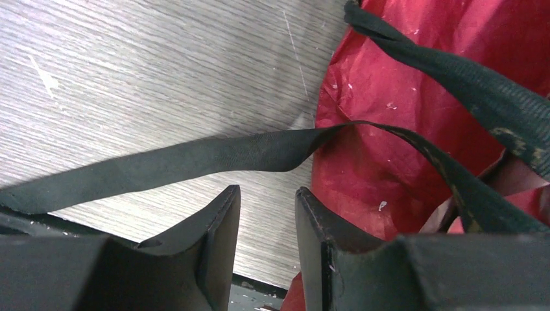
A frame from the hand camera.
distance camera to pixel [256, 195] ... 19.2 centimetres
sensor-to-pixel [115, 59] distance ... 15.9 centimetres
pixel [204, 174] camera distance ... 18.6 centimetres
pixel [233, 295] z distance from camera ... 22.9 centimetres
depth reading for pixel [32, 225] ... 20.5 centimetres
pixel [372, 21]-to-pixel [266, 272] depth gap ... 11.6 centimetres
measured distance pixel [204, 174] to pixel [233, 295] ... 11.1 centimetres
